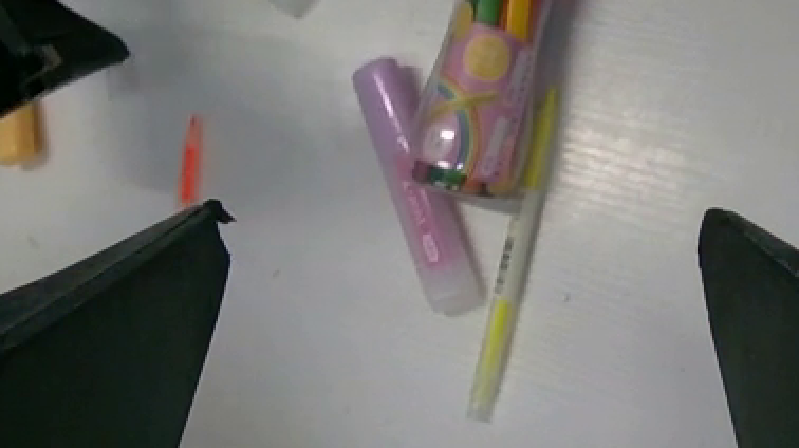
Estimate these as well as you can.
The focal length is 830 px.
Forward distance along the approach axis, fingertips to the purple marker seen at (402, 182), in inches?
Roughly 5.3 in.
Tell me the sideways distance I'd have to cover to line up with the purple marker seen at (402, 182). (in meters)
Left by 0.035 m.
